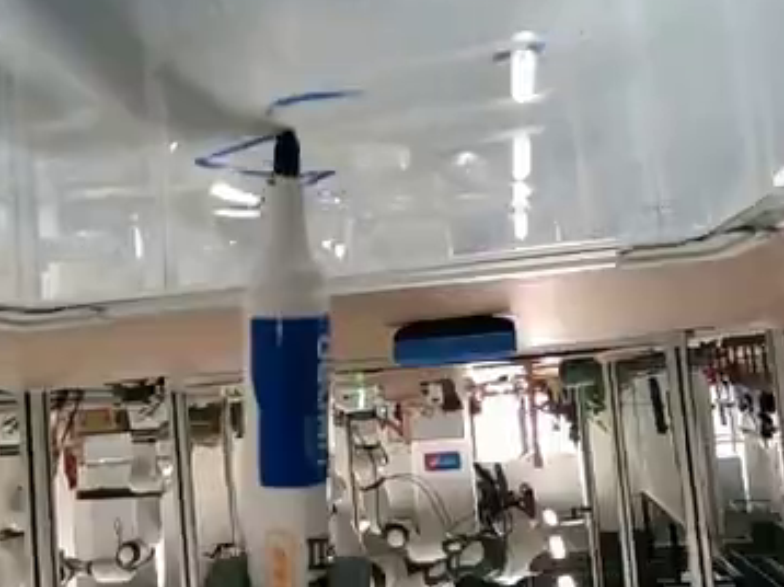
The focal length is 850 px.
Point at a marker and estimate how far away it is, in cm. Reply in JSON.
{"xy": [287, 305], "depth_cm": 13.5}
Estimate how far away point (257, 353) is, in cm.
13.6
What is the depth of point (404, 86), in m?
0.126
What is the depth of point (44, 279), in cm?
27.6
